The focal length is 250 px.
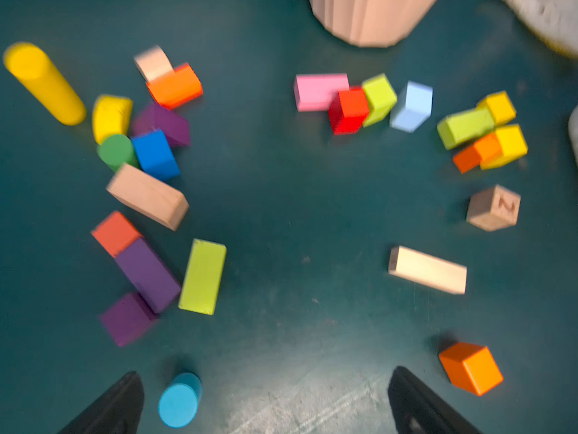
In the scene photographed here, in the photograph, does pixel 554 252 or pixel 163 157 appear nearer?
pixel 163 157

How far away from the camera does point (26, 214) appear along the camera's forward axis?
20.9cm

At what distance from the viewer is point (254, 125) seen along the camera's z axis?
279 millimetres

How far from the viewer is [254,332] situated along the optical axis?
0.23 meters

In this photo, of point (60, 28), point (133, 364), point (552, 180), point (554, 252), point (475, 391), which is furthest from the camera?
point (552, 180)

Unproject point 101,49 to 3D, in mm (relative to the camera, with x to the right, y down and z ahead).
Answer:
(-206, -172, 265)

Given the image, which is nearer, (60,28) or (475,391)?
(475,391)

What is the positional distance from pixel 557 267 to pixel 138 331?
445mm

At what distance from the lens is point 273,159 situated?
273mm

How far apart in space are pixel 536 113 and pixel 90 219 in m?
0.54

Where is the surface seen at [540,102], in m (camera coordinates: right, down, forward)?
(0.323, -0.138, 0.370)

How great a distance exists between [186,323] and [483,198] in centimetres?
32.9

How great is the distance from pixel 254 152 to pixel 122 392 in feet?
0.75

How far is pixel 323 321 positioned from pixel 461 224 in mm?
191

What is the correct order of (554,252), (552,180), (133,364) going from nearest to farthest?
(133,364) → (554,252) → (552,180)

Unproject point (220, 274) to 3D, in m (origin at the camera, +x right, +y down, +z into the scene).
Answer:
(-0.064, 0.051, 0.225)

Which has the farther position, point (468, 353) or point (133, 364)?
point (468, 353)

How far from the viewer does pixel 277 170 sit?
0.27 metres

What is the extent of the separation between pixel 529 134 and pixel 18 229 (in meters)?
0.58

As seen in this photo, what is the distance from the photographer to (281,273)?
24.4cm

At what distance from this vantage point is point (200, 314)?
0.22 meters

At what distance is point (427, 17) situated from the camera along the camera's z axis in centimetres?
36.9

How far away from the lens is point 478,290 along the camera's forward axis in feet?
0.93
